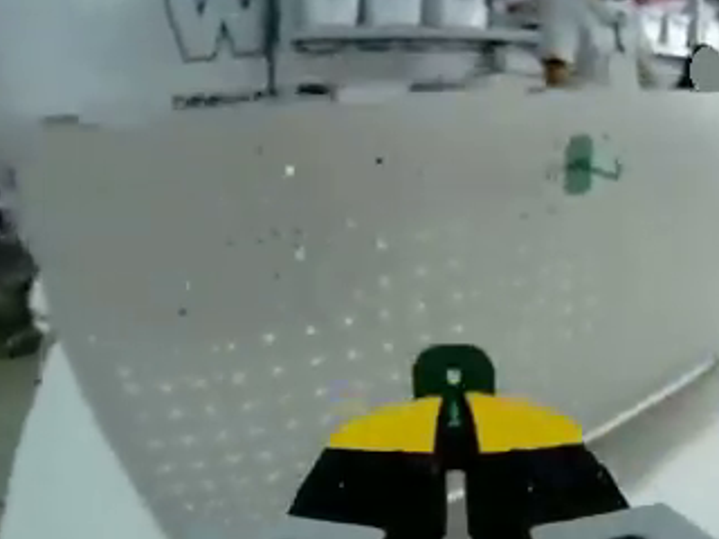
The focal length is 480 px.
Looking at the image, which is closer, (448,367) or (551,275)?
(448,367)

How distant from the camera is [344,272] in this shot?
0.977 feet

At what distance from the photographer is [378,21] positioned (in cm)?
197.0

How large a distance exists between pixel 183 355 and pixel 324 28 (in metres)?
1.951

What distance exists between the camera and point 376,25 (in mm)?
1976

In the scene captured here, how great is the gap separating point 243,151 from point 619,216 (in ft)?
0.972

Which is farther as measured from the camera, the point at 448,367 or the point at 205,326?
the point at 205,326

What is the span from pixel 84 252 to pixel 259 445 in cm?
18.2

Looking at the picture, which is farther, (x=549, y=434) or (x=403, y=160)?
(x=403, y=160)

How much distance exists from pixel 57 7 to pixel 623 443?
2.658 m

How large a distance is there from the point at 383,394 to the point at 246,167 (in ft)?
0.622

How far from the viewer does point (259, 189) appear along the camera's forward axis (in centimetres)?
26.2

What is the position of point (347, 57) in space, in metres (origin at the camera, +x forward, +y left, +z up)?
(2.571, 0.098, 1.211)

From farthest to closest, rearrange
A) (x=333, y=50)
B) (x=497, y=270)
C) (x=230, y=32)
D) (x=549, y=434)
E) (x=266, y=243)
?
1. (x=333, y=50)
2. (x=230, y=32)
3. (x=497, y=270)
4. (x=266, y=243)
5. (x=549, y=434)

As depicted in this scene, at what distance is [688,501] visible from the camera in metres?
0.354

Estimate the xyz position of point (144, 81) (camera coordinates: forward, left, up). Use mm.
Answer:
(2298, 1220, 948)

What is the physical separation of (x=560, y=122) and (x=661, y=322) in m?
0.280

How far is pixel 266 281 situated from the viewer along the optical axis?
0.285m

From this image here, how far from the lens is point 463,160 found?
29.0 cm

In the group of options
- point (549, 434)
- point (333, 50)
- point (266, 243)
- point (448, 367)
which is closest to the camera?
point (549, 434)

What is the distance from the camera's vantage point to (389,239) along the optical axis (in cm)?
29.7

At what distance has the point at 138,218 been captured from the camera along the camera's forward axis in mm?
248

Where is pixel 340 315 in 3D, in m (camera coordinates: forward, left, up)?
(0.309, 0.013, -0.030)
